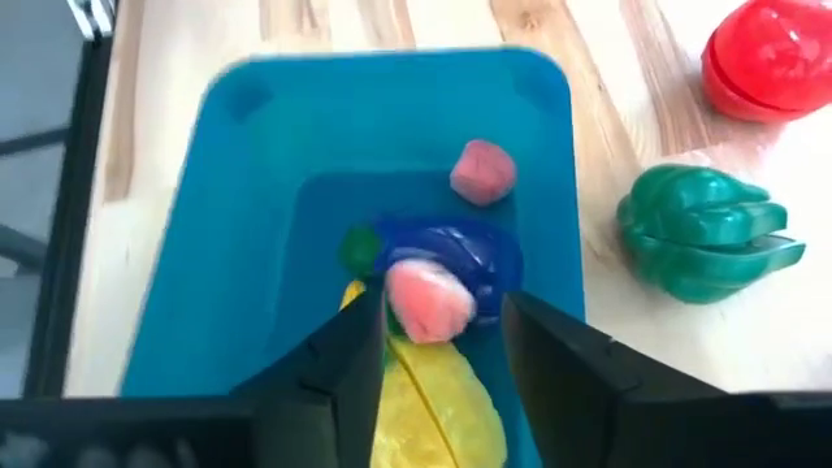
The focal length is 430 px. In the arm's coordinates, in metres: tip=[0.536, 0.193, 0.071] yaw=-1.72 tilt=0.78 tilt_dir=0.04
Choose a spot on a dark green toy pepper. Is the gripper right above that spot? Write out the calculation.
Dark green toy pepper: pixel (700, 220)
Spot straight below the gripper: (462, 326)
Offset right in the image ≈ 0.080 m
Offset up in the image ≈ 0.034 m
Image right, in the arm's axes = (cos(yaw), sin(yaw)) = (cos(-1.72), sin(-1.72)) = (-0.149, -0.989)
Image up, in the arm's axes = (-sin(yaw), cos(yaw)) = (0.989, -0.149)
Move = offset right · image right + offset up · image up = 0.080 · (-0.149, -0.989) + 0.034 · (0.989, -0.149) = (0.022, -0.084) m
Target = tip + move = (0.536, 0.193) + (0.022, -0.084) = (0.558, 0.109) m
Distance to move = √(0.022² + (-0.084)²) = 0.087 m
Lined up (within 0.02 m)? 0.087 ≥ 0.02, so no
